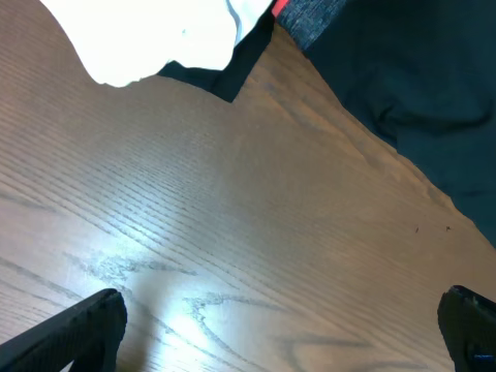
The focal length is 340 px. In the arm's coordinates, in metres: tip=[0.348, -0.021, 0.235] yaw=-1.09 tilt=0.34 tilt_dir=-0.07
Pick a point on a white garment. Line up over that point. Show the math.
White garment: at (130, 35)
Where the gripper would land: (237, 179)
Offset right in the image ≈ -0.082 m
Offset up in the image ≈ 0.117 m
Image right, in the arm's axes = (cos(yaw), sin(yaw)) = (cos(-1.09), sin(-1.09)) = (0.462, -0.887)
Image up, in the arm's axes = (-sin(yaw), cos(yaw)) = (0.887, 0.462)
Move = offset right × image right + offset up × image up = -0.082 × (0.462, -0.887) + 0.117 × (0.887, 0.462) = (0.066, 0.127) m
Target = tip + move = (0.348, -0.021) + (0.066, 0.127) = (0.414, 0.106) m
Length of the move = √(0.066² + 0.127²) = 0.143 m
Lined up before moving (within 0.02 m)? 0.143 ≥ 0.02, so no
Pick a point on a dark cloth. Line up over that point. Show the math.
Dark cloth: at (444, 70)
Where the gripper would land: (237, 179)
Offset right in the image ≈ 0.208 m
Offset up in the image ≈ 0.111 m
Image right, in the arm's axes = (cos(yaw), sin(yaw)) = (cos(-1.09), sin(-1.09)) = (0.462, -0.887)
Image up, in the arm's axes = (-sin(yaw), cos(yaw)) = (0.887, 0.462)
Move = offset right × image right + offset up × image up = 0.208 × (0.462, -0.887) + 0.111 × (0.887, 0.462) = (0.195, -0.133) m
Target = tip + move = (0.348, -0.021) + (0.195, -0.133) = (0.543, -0.154) m
Length of the move = √(0.195² + (-0.133)²) = 0.236 m
Lined up before moving (within 0.02 m)? 0.236 ≥ 0.02, so no
